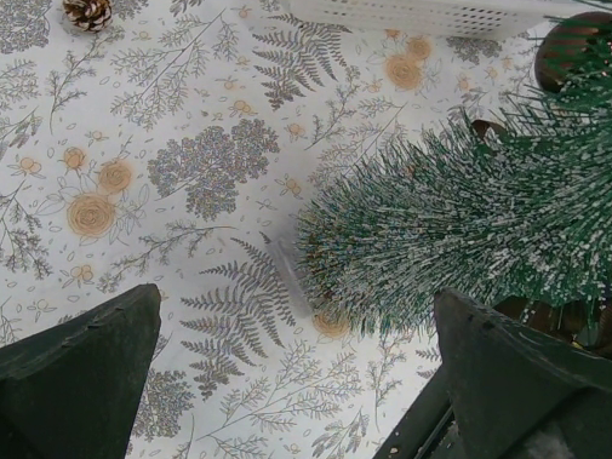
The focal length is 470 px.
(1) Horizontal alignment with the tree requires moving which way, left or right?
Solution: Should be right.
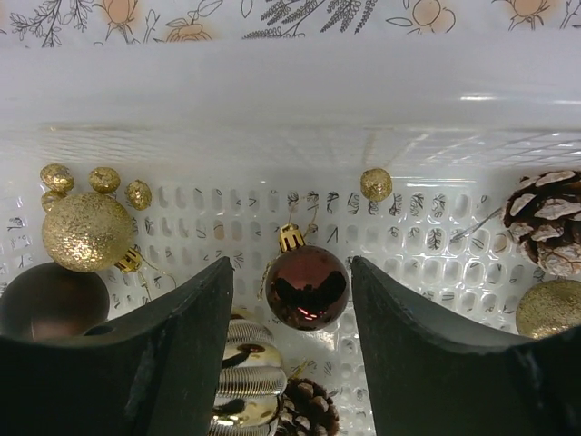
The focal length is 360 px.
(2) Horizontal alignment with the glittery gold bauble at pixel 87,229 requires moving which way, left or right?
Solution: Should be left.
